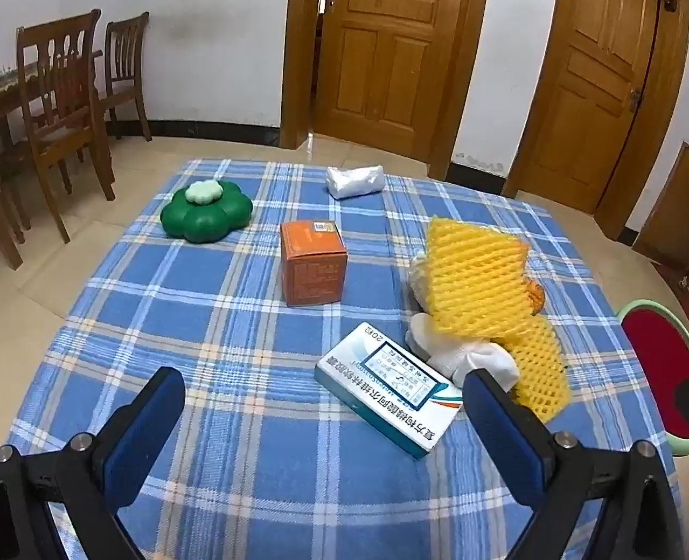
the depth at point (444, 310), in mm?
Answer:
~190 millimeters
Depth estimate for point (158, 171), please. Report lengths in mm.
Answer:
~1547 millimeters
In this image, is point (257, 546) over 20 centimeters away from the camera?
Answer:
Nope
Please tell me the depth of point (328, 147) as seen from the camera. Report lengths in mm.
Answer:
~1911 millimeters
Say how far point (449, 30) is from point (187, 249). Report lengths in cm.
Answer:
~183 centimeters
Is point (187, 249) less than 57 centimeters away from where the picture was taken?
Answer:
Yep
